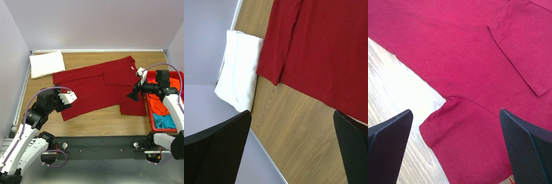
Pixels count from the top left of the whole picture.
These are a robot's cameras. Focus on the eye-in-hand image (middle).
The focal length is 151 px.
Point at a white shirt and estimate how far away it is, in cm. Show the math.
Position in the image: (241, 69)
Opposite edges: (231, 105), (246, 33)
Size in pixels = √((246 - 231)² + (105 - 33)²) = 74 px
Real size ≈ 24.7 cm
Distance = focal length × real size / size in pixels = 151 × 24.7 / 74 = 50.4 cm
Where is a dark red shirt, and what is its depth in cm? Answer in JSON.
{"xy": [354, 50], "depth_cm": 28.9}
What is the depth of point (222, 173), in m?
0.094
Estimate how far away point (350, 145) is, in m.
0.102
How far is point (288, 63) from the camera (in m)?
0.392
